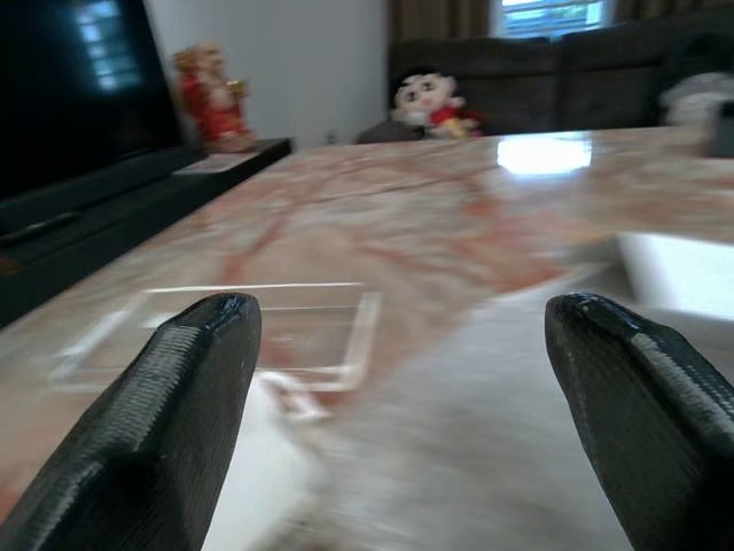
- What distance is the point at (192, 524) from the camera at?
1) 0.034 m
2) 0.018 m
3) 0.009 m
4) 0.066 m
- 4
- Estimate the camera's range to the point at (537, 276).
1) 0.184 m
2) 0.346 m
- 2
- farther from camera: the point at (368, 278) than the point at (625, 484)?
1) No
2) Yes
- 2
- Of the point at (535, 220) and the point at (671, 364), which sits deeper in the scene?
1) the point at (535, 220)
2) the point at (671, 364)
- 1
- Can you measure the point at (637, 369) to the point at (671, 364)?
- 0.004 m.
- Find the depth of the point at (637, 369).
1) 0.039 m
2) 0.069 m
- 2
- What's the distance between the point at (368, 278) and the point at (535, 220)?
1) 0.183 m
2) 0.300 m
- 1
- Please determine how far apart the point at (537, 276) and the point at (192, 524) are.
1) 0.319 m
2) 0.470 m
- 1
